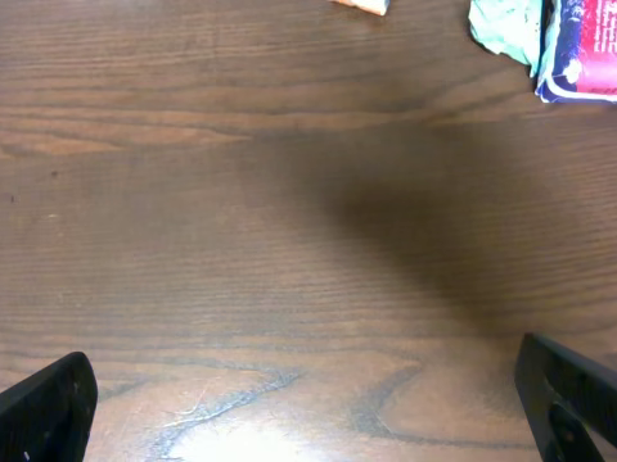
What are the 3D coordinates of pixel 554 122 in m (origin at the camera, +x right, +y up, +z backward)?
(0.195, 0.086, -0.334)

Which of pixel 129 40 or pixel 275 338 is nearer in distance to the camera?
pixel 275 338

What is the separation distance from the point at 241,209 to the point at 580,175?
0.260m

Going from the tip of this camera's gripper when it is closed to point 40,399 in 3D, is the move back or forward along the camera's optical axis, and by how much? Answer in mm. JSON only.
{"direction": "back", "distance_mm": 20}

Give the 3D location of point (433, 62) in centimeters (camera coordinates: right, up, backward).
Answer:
(10.4, 14.1, -35.0)

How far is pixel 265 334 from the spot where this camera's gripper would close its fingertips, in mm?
206

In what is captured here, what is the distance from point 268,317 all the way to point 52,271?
16.9 centimetres

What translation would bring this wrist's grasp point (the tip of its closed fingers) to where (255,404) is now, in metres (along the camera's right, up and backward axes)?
(-0.033, -0.084, -0.189)

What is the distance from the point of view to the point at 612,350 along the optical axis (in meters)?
0.290

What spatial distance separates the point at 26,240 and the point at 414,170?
307 millimetres

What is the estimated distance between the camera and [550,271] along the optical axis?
30.4cm

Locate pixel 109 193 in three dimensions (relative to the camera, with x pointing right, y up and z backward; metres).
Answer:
(-0.158, 0.030, -0.324)

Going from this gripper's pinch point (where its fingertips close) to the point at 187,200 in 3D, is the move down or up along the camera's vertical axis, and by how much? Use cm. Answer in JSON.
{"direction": "up", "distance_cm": 5.8}

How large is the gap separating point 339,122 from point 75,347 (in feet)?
0.861

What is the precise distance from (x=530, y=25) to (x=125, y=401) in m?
0.405

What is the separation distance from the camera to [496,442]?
27.6 cm

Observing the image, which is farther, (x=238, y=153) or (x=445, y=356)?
(x=238, y=153)

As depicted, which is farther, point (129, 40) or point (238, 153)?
point (129, 40)

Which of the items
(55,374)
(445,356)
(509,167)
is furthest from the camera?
(509,167)

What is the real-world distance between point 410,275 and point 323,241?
0.068m

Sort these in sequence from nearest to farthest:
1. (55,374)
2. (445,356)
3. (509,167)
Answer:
1. (55,374)
2. (445,356)
3. (509,167)

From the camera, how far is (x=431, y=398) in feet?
0.929

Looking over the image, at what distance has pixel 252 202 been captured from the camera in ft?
1.053

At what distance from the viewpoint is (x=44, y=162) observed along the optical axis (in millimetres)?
332

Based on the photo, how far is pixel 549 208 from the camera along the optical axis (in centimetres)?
31.6

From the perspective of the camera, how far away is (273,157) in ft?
1.083

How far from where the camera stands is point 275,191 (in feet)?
1.059
